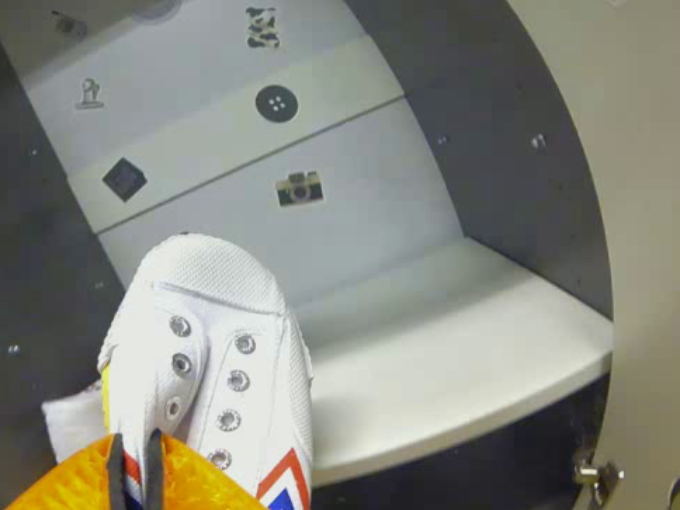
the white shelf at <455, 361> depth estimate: 27.4 centimeters
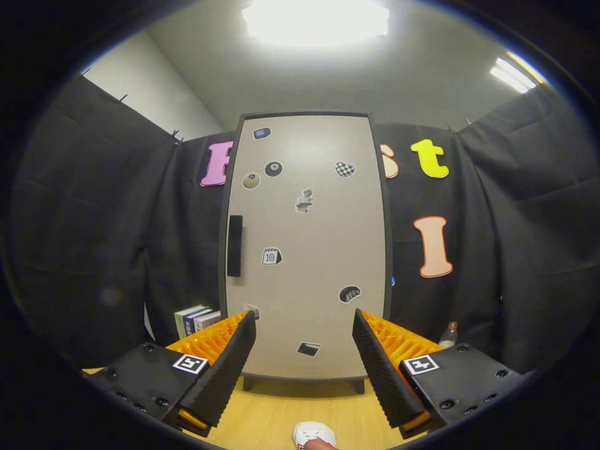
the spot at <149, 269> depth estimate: 86.2 centimeters
